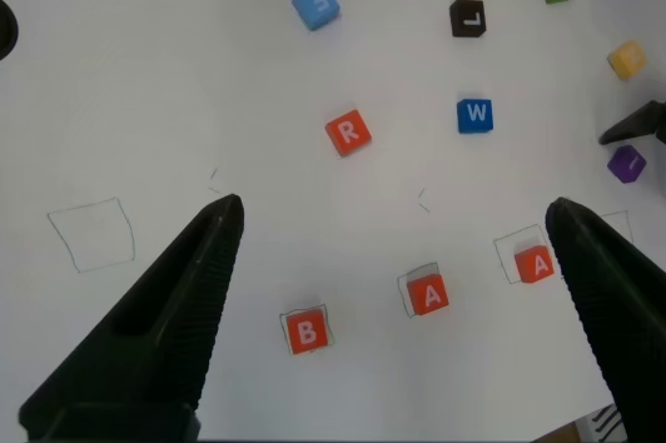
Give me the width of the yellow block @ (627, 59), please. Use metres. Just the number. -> 0.037
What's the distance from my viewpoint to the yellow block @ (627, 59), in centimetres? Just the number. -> 43.5
